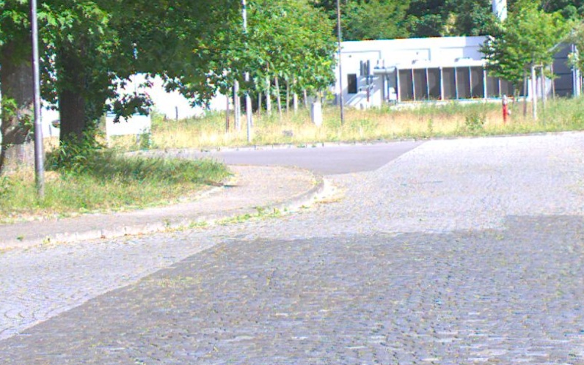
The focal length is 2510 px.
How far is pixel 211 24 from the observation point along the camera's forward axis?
137 ft

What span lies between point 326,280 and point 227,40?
2367cm

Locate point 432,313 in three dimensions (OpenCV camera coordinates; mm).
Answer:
(912, 847, 16376)

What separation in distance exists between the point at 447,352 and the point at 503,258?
7163mm

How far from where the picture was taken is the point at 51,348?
15.1m

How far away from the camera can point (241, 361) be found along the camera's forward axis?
13.8 metres

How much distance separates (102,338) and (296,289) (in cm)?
336

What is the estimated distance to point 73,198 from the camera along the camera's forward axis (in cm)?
3084

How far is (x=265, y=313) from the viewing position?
16761 millimetres

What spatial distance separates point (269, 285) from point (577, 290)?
2.48 m

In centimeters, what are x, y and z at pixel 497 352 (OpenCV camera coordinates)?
(114, 94, 1398)

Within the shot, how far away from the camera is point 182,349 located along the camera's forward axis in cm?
1473

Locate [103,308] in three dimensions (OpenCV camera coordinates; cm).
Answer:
(-134, 89, 1779)

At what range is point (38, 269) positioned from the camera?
74.5ft

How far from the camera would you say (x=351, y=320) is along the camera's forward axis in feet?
52.6

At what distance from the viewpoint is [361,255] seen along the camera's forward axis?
22.3 meters

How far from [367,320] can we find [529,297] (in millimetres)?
1799

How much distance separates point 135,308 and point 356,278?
2405mm
